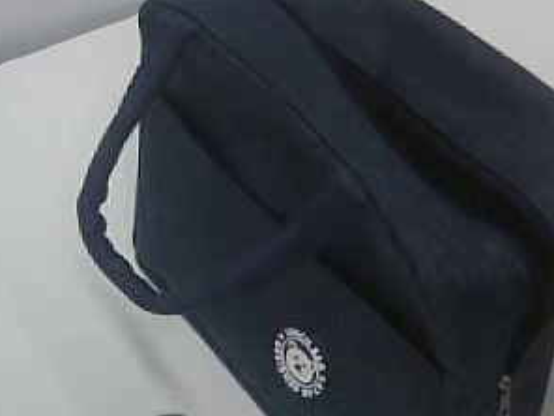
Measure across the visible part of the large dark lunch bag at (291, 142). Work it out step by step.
Physical size ≈ 25.9 cm
Edges: (147, 0), (544, 392)
Apparent size = √((544 − 147)² + (392 − 0)²) = 558 px
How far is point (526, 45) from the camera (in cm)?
69.8
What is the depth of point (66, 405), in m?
0.478
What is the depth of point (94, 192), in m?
0.388
